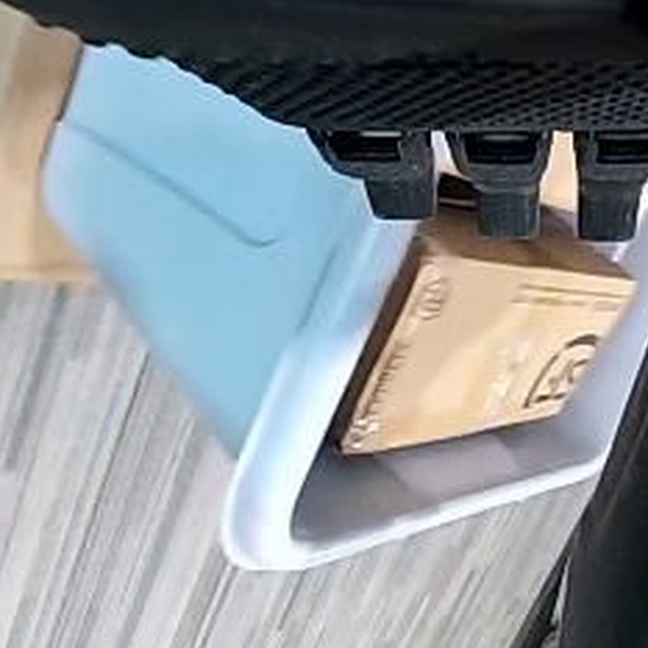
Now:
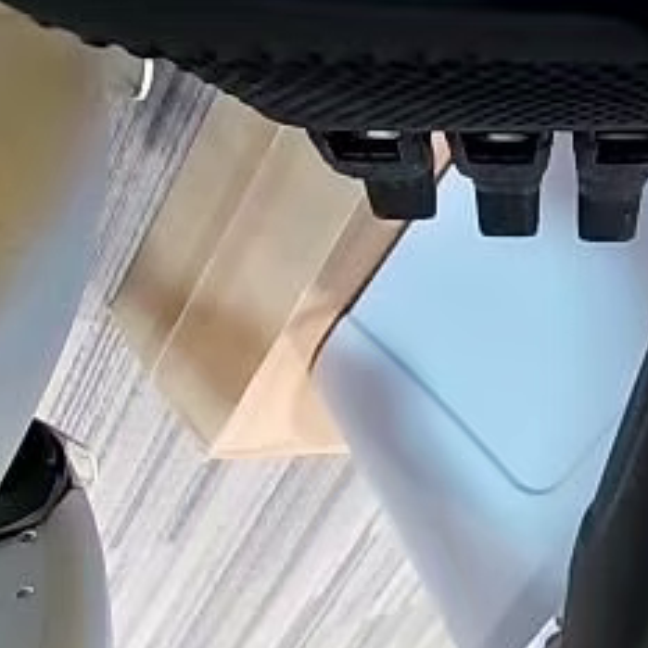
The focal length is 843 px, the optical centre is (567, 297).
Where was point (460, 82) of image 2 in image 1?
on the gripper
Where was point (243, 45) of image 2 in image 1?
on the gripper
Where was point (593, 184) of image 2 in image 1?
on the gripper
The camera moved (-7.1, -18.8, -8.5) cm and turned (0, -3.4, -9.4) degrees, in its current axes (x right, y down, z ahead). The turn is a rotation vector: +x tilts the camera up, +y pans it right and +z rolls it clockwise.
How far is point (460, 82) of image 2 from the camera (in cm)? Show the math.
Same point in image 1: it moves with the camera, so can't triangulate
Depth by eye ≈ 7.7 cm
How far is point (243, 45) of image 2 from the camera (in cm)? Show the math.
Same point in image 1: it moves with the camera, so can't triangulate
Depth by eye ≈ 6.6 cm
